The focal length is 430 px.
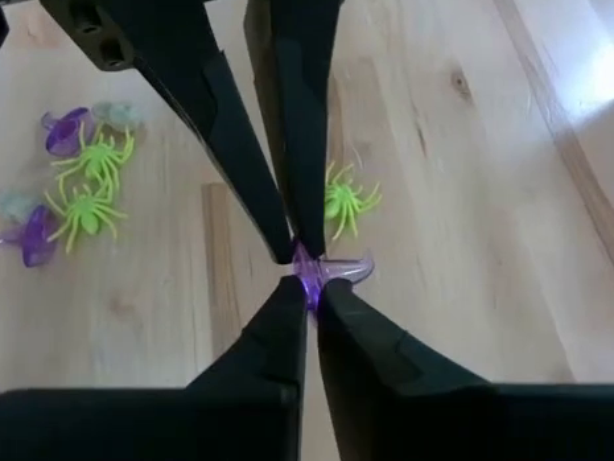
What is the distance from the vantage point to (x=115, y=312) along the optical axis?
0.495 ft

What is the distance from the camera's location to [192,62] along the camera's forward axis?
8.9 cm

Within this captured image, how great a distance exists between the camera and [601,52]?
232mm

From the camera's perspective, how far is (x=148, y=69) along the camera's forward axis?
90 mm

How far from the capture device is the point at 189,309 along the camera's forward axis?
0.155 m

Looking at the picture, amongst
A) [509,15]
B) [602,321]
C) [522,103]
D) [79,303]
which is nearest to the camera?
[79,303]

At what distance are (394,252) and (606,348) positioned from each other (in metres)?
0.087

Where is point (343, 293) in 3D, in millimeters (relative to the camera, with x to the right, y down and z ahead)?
(8, 14, 95)

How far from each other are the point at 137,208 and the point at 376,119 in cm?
11.2

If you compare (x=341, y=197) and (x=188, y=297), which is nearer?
(x=188, y=297)

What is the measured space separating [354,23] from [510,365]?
17.4cm

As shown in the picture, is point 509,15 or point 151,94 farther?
point 509,15

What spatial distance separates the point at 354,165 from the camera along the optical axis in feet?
0.614

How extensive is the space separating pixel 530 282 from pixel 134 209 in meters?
0.161

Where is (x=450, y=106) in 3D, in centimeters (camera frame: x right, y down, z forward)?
(6.8, -5.9, 20.6)

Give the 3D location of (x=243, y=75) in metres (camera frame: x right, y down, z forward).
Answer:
(-0.030, -0.073, 0.199)

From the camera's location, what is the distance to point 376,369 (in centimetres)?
6.5

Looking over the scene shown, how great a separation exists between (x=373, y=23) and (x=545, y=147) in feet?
0.341

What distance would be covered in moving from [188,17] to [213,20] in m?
0.141

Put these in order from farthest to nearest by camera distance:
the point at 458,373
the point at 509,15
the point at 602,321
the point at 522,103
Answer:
the point at 509,15 → the point at 522,103 → the point at 602,321 → the point at 458,373

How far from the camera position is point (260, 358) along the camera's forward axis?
2.56 inches

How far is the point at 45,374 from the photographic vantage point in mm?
140

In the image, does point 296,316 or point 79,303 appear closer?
point 296,316
